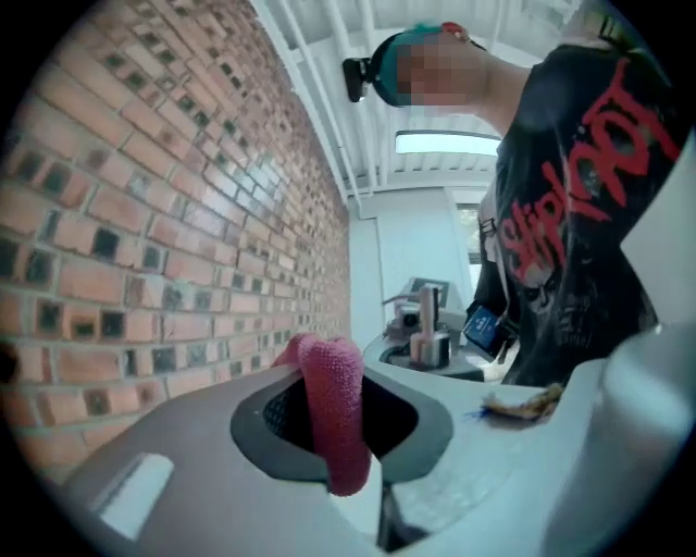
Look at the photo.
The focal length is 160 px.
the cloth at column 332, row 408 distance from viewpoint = 67 mm
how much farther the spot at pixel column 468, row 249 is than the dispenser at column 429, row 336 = 1560 mm
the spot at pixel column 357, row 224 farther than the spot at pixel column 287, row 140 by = 1342 mm
